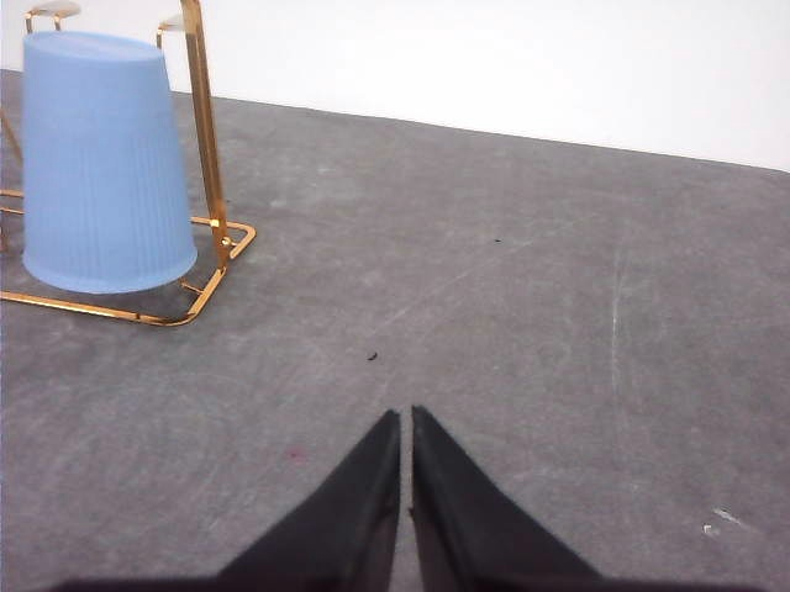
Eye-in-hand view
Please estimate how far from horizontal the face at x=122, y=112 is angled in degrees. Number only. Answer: 83
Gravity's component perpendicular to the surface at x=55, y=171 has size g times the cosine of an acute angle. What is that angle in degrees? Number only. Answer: 80
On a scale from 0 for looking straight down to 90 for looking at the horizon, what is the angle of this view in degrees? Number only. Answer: 56
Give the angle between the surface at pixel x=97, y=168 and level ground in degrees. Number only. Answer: 84
